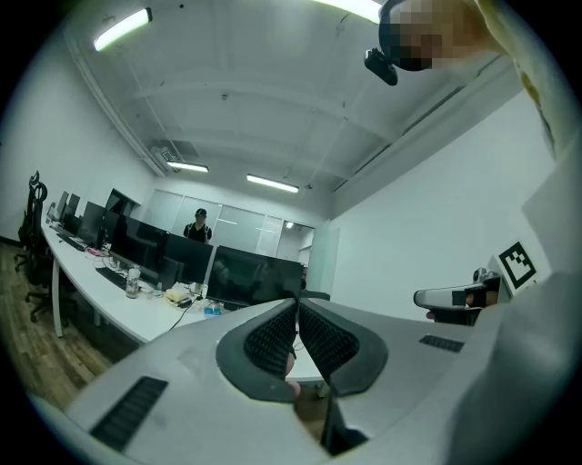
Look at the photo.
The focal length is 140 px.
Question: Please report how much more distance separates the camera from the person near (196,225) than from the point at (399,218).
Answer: 0.39 m

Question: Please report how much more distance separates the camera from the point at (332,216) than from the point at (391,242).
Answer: 2.41 m

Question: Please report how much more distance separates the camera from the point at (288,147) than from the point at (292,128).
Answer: 0.53 m

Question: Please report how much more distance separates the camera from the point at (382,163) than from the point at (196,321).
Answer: 1.62 m

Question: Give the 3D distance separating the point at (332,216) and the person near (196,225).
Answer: 3.33 m

